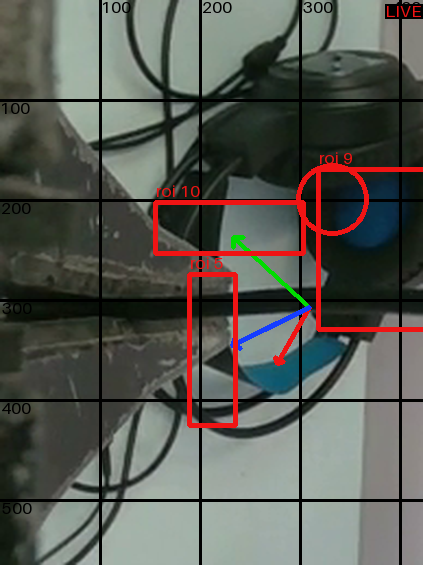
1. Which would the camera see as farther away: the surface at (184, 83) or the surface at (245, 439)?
the surface at (245, 439)
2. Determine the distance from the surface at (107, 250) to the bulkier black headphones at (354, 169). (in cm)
approximately 39.3 cm
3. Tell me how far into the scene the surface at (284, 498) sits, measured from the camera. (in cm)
approximately 64.1 cm
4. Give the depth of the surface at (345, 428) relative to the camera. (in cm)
approximately 68.6 cm
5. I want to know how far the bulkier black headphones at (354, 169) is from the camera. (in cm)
approximately 47.5 cm
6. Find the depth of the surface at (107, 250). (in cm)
approximately 9.6 cm
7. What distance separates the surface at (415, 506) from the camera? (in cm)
approximately 78.4 cm
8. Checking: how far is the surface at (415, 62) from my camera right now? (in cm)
approximately 69.6 cm
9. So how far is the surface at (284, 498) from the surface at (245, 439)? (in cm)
approximately 7.5 cm
